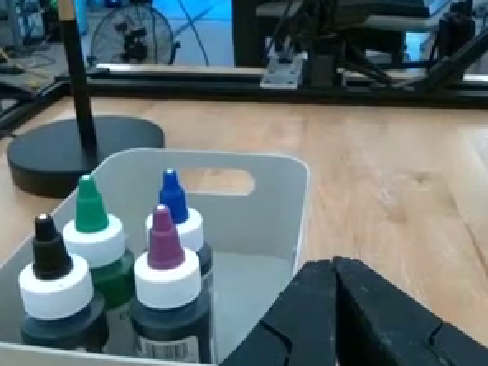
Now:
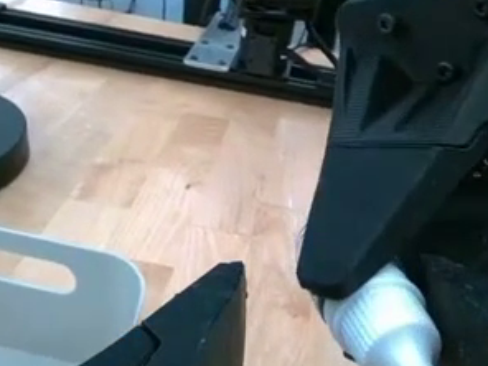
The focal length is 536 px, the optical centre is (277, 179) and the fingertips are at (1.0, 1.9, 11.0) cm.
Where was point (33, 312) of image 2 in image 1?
[225, 215]
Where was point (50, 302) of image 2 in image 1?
[236, 204]
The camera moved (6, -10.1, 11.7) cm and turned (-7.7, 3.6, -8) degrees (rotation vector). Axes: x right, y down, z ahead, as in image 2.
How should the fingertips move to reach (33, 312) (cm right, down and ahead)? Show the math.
Same point in image 1: (225, 215)
Lens distortion: small
Without the rotation = (225, 215) rotated by (7.7, -3.6, 8) degrees = (191, 133)
Disparity in y = 133 - 312 = -179 px
Pixels from centre = 133 - 179 = -46 px
Depth = (focal length × move down - pixels from centre × move ahead) / disparity = (536 × (-10.1) - (-46) × 11.7) / (-179) = (-5413.6 - (-538.2)) / (-179) = -4875.4 / (-179) = 27.2 cm
Right of the camera = (x - centre x) × depth / focal length = (33 - 277) × 27.2 / 536 = -12.4 cm
Down from the camera = (y - centre y) × depth / focal length = (312 - 179) × 27.2 / 536 = 6.7 cm
From the fingertips = (right, down, depth) - fingertips = (-12.4, 6.7, 27.2) - (1.0, 1.9, 11.0) = (-13.4, 4.8, 16.2) cm
Between the fingers? no
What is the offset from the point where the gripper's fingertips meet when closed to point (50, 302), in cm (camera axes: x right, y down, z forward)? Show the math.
Same point in image 1: (236, 204)
Lens distortion: small
Without the rotation = (236, 204) rotated by (7.7, -3.6, 8) degrees = (204, 124)
Disparity in y = 124 - 302 = -178 px
Pixels from centre = 124 - 179 = -55 px
Depth = (focal length × move down - pixels from centre × move ahead) / disparity = (536 × (-10.1) - (-55) × 11.7) / (-178) = (-5413.6 - (-643.5)) / (-178) = -4770.1 / (-178) = 26.8 cm
Right of the camera ≈ -11.5 cm
Down from the camera ≈ 6.2 cm
From the fingertips = (right, down, depth) - fingertips = (-11.5, 6.2, 26.8) - (1.0, 1.9, 11.0) = (-12.5, 4.3, 15.8) cm
Between the fingers? no
